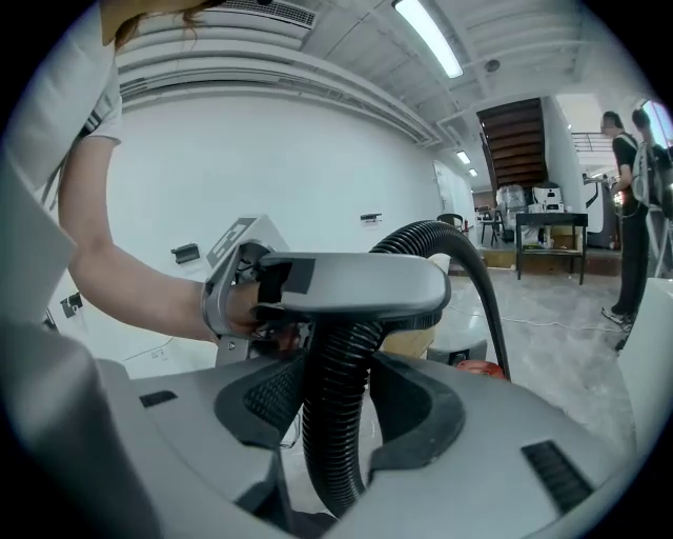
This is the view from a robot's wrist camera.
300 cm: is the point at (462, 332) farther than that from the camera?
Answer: Nope.
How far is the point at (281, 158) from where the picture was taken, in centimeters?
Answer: About 117.0 cm.
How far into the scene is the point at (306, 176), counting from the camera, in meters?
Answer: About 1.323 m.
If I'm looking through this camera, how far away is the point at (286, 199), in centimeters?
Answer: About 123.4 cm.
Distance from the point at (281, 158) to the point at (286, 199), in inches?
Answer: About 15.3 in.
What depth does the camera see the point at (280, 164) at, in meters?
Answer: About 1.172 m.
